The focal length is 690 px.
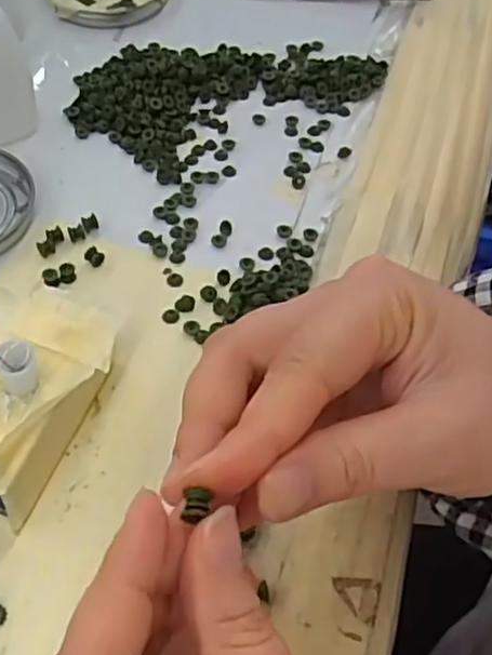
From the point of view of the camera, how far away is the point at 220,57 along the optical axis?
0.406 m

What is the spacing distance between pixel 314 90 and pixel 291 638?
294 millimetres

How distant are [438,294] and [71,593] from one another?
6.01 inches

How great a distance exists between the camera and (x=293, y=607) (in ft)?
0.762

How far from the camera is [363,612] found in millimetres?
234

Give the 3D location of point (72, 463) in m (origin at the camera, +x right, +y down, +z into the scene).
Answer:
(-0.066, 0.051, 0.255)

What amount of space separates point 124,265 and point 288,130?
130 millimetres

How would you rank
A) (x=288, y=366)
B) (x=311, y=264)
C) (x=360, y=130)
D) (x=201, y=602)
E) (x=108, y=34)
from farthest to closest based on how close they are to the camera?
1. (x=108, y=34)
2. (x=360, y=130)
3. (x=311, y=264)
4. (x=288, y=366)
5. (x=201, y=602)

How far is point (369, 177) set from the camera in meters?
0.357

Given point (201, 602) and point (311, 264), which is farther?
point (311, 264)

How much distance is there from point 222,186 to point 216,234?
35 millimetres

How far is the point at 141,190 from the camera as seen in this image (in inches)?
13.68

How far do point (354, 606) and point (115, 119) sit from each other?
26.7 cm

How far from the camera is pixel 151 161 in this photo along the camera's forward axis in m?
0.357

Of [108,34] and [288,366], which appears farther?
[108,34]

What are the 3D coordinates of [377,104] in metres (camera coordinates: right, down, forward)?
(0.072, -0.124, 0.400)

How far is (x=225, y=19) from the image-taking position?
18.13 inches

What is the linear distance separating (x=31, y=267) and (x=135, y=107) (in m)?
0.115

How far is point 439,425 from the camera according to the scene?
0.611 feet

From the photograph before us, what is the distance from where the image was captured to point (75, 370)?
24.2cm

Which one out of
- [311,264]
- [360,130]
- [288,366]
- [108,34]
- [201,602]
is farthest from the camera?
[108,34]

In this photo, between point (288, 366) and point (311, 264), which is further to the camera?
point (311, 264)

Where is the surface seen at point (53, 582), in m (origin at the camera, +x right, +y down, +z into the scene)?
(-0.066, 0.087, 0.229)
